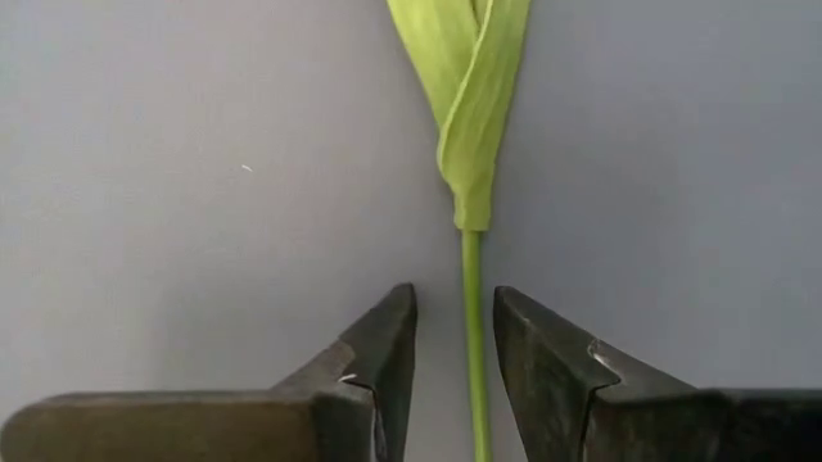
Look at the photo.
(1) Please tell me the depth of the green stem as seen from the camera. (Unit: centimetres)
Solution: Roughly 10.6 centimetres
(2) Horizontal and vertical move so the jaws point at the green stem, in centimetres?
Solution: Right by 0.4 centimetres, then up by 0.5 centimetres
